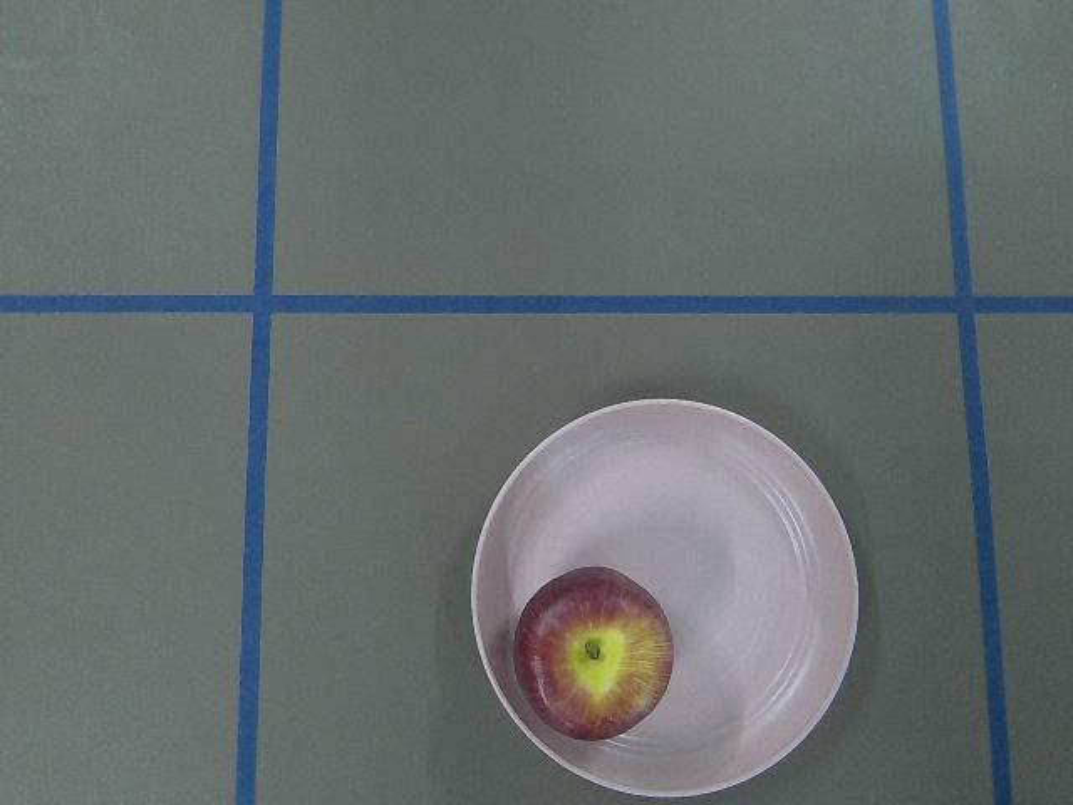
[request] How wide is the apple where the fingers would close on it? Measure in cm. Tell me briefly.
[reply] I'd put it at 7.3 centimetres.
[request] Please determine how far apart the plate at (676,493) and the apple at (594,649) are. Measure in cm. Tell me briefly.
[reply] ~11.0 centimetres
